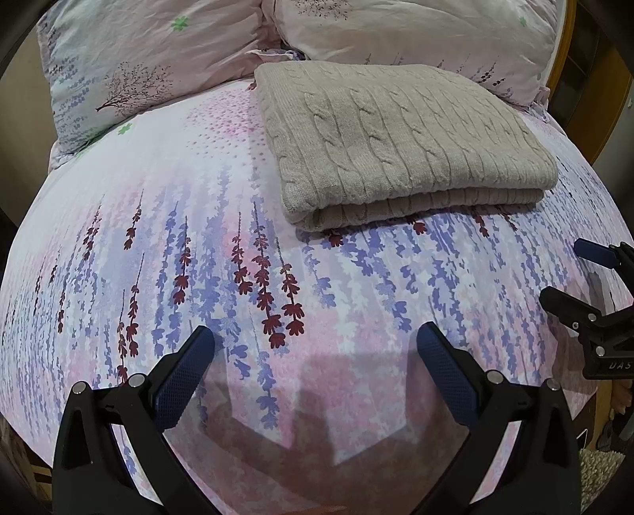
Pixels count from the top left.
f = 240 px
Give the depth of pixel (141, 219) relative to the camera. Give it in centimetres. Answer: 15.0 cm.
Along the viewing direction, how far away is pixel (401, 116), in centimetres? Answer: 13.4 cm.
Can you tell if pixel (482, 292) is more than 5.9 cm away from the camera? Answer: Yep.
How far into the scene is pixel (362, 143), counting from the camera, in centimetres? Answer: 12.8 cm.
